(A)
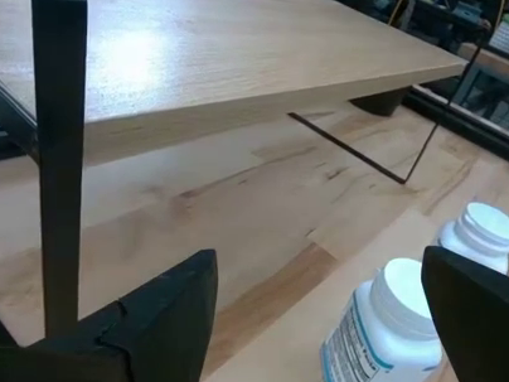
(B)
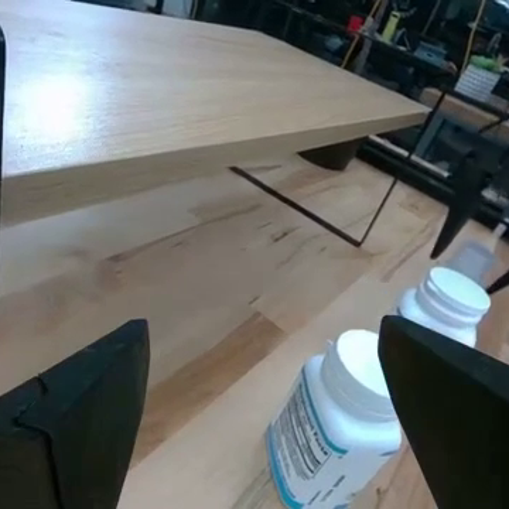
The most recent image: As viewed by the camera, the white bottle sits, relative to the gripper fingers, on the right.
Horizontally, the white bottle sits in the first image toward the right.
